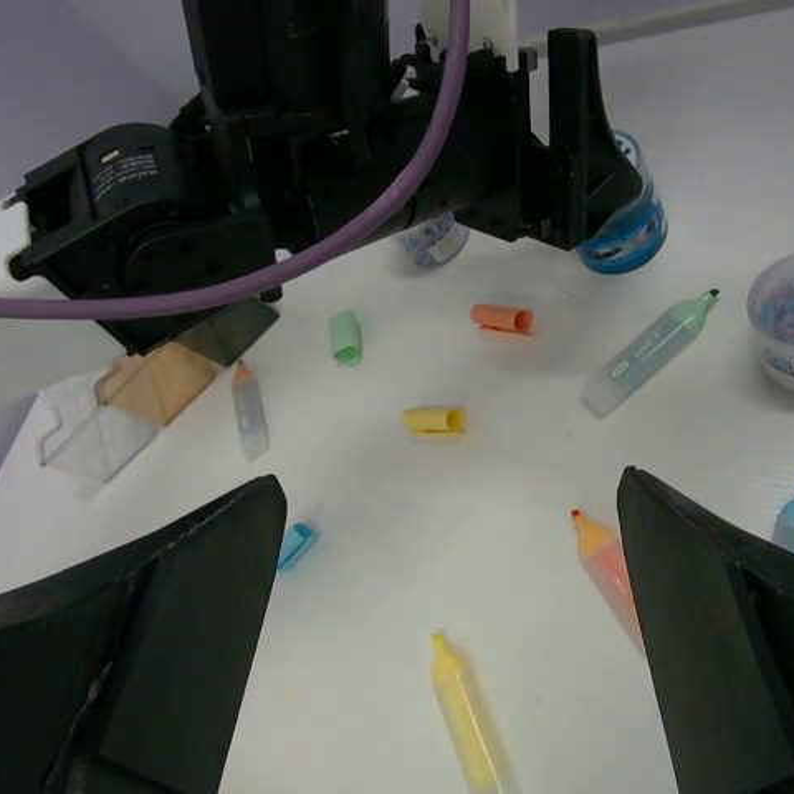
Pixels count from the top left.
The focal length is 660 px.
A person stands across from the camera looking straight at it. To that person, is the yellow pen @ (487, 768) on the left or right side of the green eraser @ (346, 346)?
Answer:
Left.
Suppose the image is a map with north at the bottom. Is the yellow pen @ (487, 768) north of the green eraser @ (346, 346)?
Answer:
Yes.
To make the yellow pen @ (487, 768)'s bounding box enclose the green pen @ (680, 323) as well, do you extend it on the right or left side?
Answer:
Right.
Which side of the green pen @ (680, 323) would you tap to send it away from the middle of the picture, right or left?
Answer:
Left.
